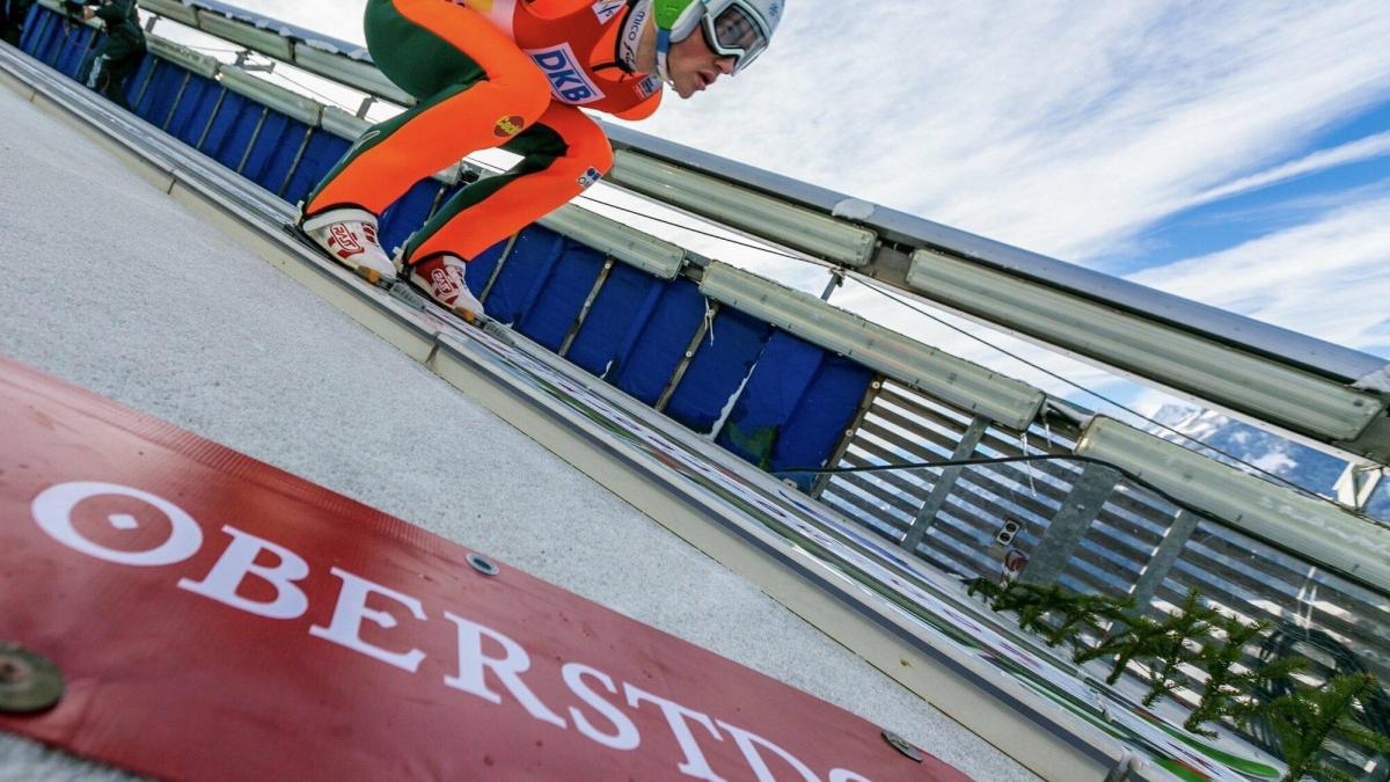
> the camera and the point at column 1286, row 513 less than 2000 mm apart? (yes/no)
No.
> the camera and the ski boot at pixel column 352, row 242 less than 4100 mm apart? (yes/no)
Yes.
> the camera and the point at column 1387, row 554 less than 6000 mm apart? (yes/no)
Yes.
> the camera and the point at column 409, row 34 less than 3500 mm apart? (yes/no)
Yes.
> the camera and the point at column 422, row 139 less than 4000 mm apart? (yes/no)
Yes.
